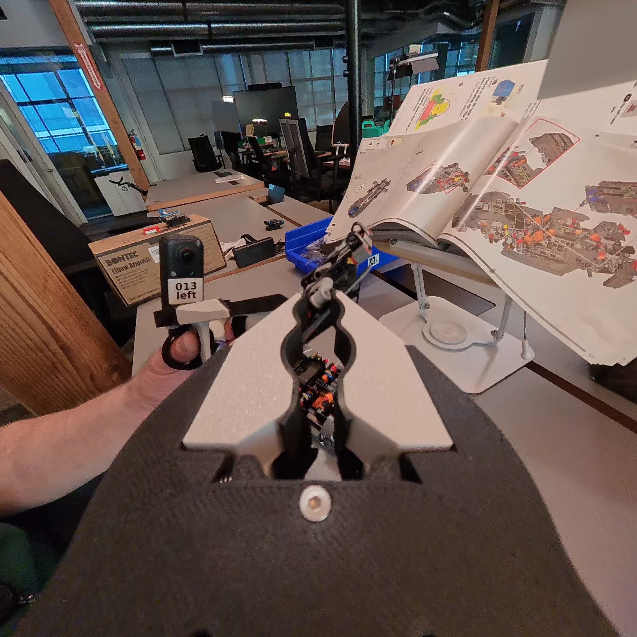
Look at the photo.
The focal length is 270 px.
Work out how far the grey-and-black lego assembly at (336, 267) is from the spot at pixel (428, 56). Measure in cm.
About 246.7 centimeters.
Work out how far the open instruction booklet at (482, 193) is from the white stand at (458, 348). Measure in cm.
About 24.3 centimeters.
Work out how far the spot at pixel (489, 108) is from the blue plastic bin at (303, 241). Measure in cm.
About 49.1 centimeters.
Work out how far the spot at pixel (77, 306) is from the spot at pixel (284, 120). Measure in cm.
About 148.4 centimeters.
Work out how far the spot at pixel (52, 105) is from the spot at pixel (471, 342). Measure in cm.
About 714.5 centimeters.
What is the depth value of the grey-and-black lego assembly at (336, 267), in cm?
About 15.4 centimeters.
